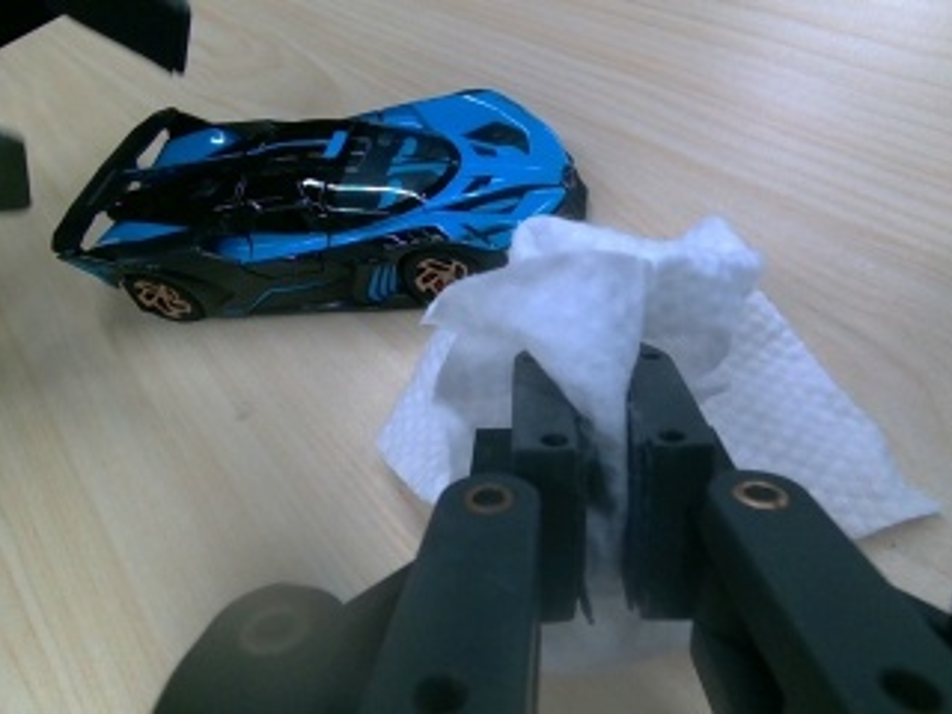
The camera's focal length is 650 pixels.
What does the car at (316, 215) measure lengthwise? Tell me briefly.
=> Tip to tip, the car at (316, 215) measures about 15.5 cm.
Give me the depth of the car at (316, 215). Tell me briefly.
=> The estimated depth of the car at (316, 215) from the camera is 17.4 cm.
